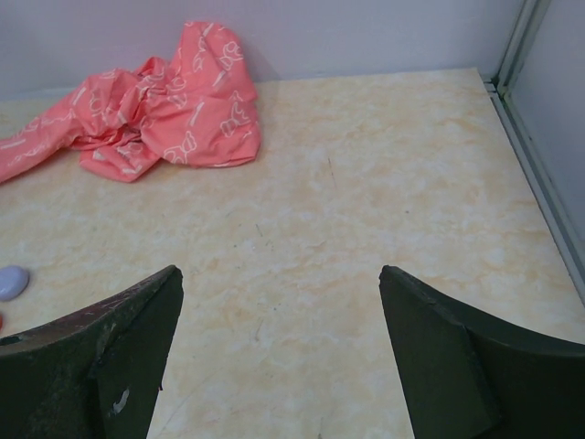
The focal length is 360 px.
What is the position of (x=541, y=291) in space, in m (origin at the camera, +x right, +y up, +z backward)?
(0.280, -0.077, -0.398)

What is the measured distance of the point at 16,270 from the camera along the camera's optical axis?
47.9 cm

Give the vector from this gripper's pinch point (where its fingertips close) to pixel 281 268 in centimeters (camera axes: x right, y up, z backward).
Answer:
(-1.1, -3.8, -30.6)

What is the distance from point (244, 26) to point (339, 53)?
0.184m

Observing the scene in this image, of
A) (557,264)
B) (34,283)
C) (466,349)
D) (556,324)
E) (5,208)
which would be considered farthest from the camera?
(5,208)

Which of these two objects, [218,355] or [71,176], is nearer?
[218,355]

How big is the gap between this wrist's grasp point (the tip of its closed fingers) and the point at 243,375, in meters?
0.277

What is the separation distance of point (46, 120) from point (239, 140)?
14.84 inches

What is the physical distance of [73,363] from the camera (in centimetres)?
7.1

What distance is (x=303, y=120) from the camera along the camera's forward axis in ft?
2.074

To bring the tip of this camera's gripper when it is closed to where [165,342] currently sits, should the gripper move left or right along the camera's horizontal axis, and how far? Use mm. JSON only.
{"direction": "left", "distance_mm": 41}

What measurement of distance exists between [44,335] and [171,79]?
24.22 inches

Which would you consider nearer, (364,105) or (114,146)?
(114,146)

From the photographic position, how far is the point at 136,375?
0.102 meters

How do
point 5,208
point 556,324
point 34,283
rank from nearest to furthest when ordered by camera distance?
point 556,324 → point 34,283 → point 5,208

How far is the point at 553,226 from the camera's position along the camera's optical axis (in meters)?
0.452

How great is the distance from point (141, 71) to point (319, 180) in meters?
0.400

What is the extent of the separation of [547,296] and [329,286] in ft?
0.795

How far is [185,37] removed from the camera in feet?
2.078

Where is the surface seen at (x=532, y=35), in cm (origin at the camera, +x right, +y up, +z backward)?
(39.9, 31.1, -58.9)

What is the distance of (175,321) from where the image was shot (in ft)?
0.451

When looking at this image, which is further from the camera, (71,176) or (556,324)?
(71,176)

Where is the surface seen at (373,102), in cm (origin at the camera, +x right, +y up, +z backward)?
(14.5, 21.4, -64.0)

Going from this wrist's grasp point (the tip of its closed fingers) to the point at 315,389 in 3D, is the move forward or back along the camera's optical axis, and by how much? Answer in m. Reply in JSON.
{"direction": "forward", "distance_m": 0.216}

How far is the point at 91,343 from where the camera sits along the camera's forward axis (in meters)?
0.078

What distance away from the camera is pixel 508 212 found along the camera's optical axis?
1.530 feet

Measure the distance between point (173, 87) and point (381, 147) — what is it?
36.0 cm
